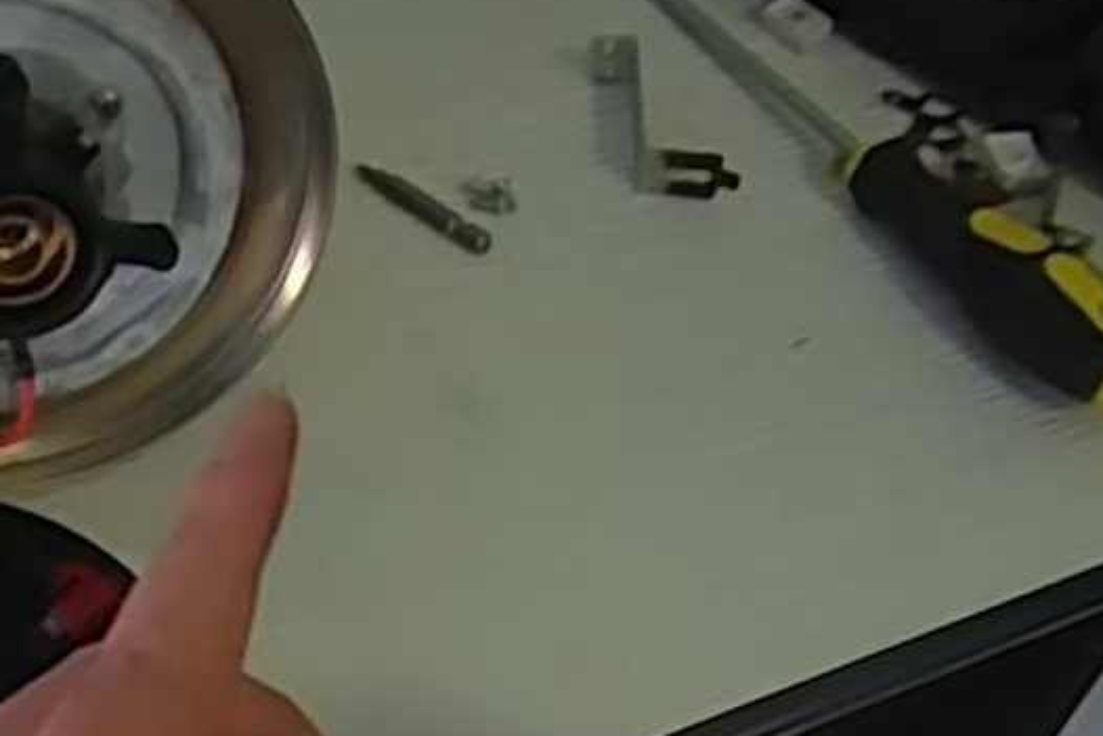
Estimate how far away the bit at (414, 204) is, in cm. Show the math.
Endpoints: (356, 165), (489, 250)
Real span ≈ 4.5 cm
Span in the image = √((489 − 356)² + (250 − 165)²) = 158 px
Focal length ≈ 1500 px
Depth = focal length × real span ÷ span in the image = 1500 × 4.5 ÷ 158 = 42.7 cm
